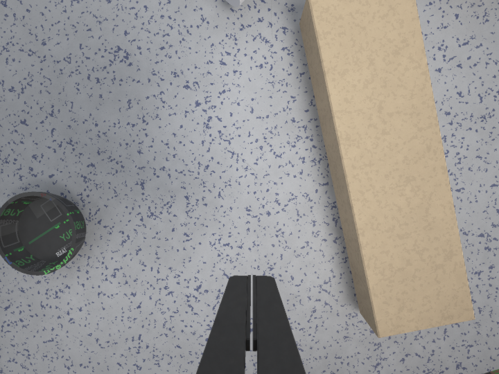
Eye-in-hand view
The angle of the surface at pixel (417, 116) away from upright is 90°.
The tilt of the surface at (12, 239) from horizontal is 76°.
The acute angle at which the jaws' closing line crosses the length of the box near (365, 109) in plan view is 77°.
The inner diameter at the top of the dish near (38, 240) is 0.051 metres.
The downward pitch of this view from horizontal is 86°.
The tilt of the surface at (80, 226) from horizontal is 78°.
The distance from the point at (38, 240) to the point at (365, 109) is 0.235 metres.
